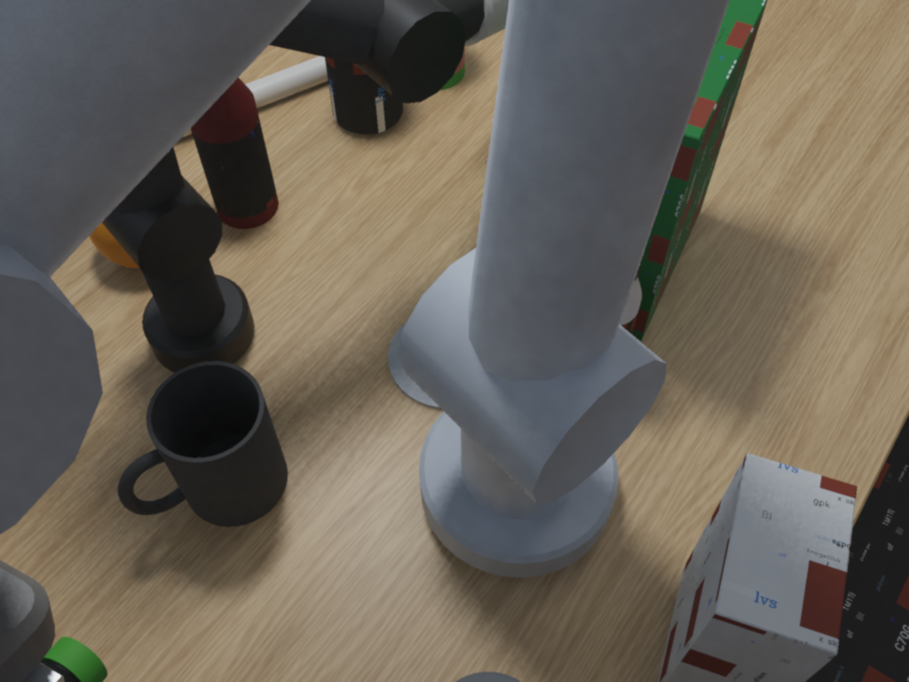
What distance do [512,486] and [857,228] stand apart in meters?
0.446

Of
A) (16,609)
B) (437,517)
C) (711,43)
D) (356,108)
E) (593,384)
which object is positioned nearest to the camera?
(16,609)

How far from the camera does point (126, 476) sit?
595mm

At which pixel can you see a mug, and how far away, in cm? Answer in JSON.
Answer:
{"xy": [206, 428], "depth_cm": 68.1}

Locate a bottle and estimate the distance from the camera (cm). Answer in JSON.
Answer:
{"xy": [236, 159], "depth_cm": 75.8}

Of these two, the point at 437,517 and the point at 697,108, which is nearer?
the point at 697,108

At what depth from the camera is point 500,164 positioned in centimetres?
40.5

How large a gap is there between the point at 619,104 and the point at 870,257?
549 mm

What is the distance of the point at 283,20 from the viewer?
228mm

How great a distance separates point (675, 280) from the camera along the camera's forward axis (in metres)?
0.792

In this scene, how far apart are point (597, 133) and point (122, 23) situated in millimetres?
210

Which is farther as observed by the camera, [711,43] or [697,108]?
[697,108]

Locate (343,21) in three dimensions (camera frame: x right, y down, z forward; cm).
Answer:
(-6.7, -19.2, 55.0)

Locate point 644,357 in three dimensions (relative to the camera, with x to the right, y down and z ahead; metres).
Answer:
(0.103, 0.009, 0.499)

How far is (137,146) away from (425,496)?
456mm

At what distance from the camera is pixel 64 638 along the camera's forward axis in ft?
1.468

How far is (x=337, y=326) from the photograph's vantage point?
766 mm

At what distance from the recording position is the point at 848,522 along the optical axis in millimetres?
479

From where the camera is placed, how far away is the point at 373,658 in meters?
0.611
